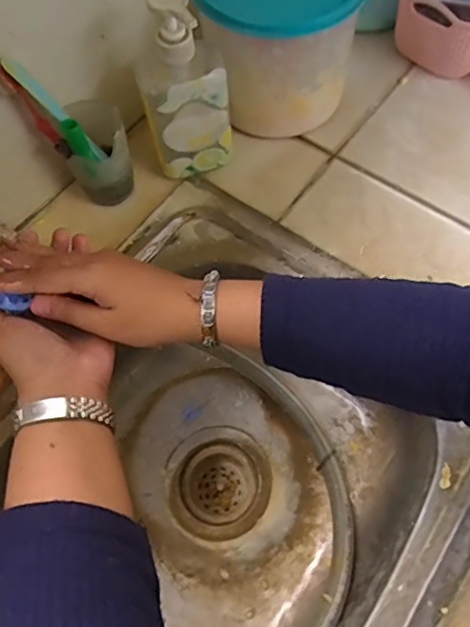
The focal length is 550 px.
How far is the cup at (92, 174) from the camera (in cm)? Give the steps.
Edge pixels: (85, 100), (109, 206)
Actual size ≈ 10.7 cm
Size in the image = √((109 - 85)² + (206 - 100)²) = 109 px
Distance from the camera = focal length · actual size / size in the image = 550 · 10.7 / 109 = 54.0 cm
